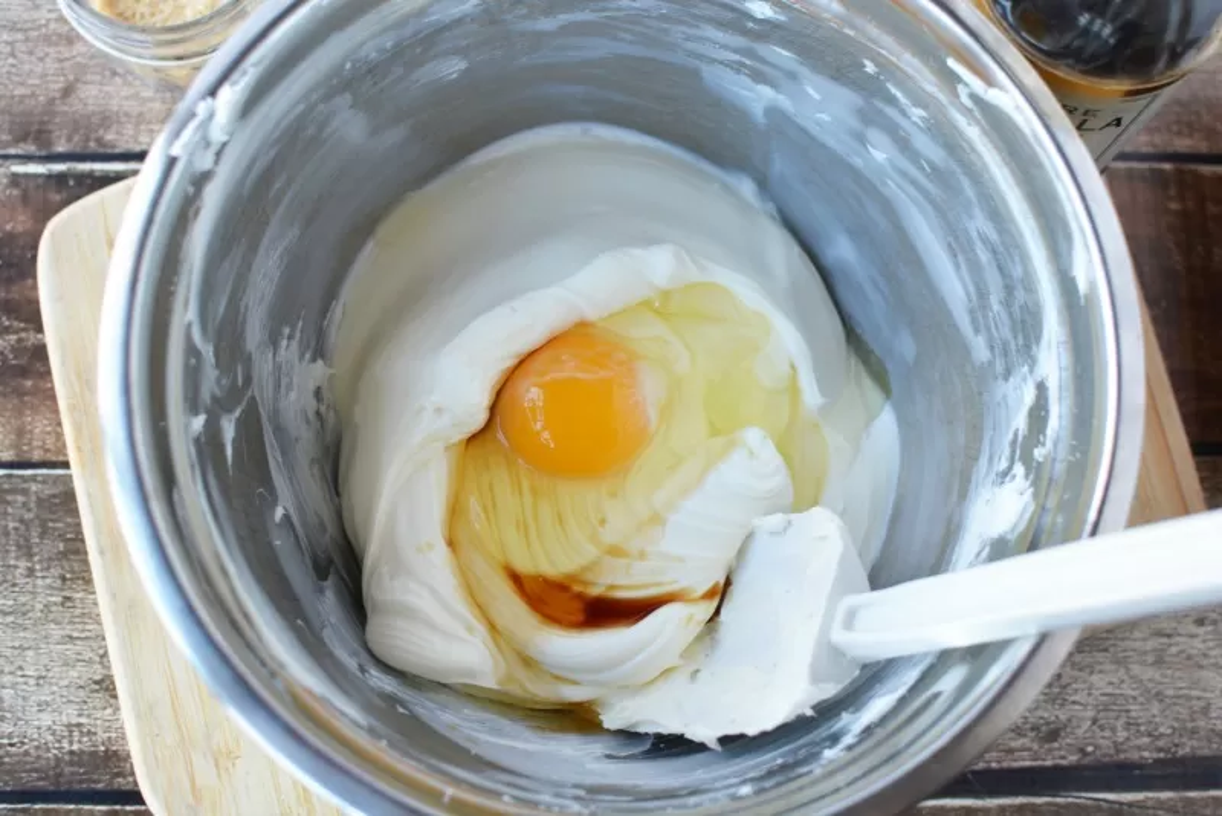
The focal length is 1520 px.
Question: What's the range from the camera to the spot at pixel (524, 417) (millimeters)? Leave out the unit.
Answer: 390

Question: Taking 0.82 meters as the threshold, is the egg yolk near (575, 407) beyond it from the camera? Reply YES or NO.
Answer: NO

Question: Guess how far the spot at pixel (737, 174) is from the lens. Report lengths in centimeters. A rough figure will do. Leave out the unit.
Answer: 41

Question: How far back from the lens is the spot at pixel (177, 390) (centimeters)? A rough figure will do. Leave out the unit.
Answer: 32

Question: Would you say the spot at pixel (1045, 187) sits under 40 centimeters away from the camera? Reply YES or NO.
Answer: YES

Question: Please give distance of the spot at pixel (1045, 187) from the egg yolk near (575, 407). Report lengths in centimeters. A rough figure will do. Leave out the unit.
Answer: 13

